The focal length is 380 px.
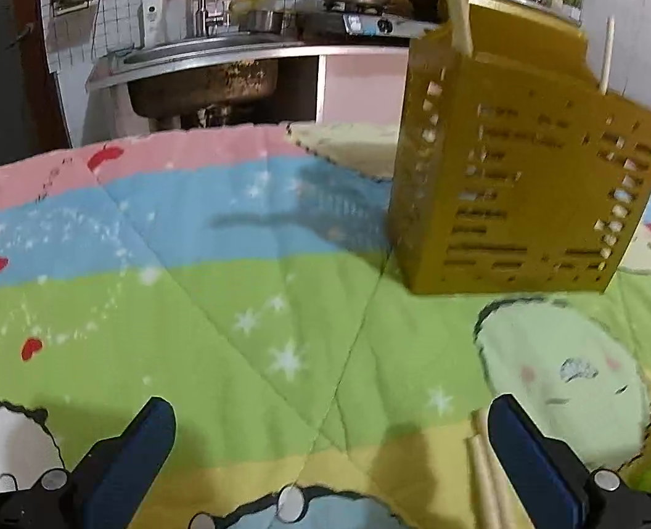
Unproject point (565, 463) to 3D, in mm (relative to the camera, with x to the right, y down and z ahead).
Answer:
(57, 46, 68)

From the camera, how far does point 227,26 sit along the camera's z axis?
1.178 meters

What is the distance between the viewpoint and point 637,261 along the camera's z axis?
0.770 feet

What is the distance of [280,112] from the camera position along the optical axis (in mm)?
1228

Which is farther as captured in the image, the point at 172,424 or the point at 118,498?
the point at 172,424

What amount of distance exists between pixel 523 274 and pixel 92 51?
1492mm

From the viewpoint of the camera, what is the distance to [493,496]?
0.116 m

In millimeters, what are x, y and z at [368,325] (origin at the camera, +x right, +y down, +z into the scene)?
(21, 30, 183)

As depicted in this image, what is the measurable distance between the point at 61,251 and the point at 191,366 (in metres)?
0.141

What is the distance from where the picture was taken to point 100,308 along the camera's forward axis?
17.9 cm

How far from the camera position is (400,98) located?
1191mm

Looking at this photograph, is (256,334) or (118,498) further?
(256,334)

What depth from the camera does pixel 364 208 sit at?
10.35 inches

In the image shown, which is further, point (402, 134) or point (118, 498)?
point (402, 134)

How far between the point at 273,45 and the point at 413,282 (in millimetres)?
944

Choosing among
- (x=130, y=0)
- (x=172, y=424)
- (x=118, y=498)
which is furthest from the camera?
(x=130, y=0)

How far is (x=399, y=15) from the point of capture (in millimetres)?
1264

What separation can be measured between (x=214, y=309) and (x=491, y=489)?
152 mm

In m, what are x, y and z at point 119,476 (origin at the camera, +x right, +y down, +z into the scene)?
(-0.049, 0.049, 0.070)

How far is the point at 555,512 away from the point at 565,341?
14.3cm

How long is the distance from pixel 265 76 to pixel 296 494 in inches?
42.34

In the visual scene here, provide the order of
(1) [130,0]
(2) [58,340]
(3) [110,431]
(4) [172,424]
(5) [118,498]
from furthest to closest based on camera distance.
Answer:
(1) [130,0], (2) [58,340], (3) [110,431], (4) [172,424], (5) [118,498]

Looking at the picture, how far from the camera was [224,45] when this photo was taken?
95.8 centimetres
